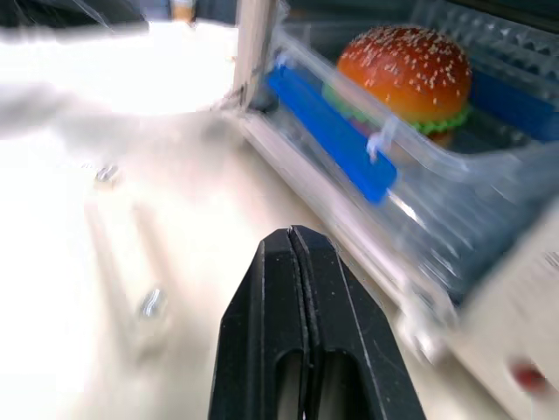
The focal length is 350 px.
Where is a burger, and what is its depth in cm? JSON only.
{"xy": [404, 70], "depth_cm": 22.4}
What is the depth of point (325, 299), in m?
0.064
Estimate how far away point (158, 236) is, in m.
0.214
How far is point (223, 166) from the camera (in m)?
0.293
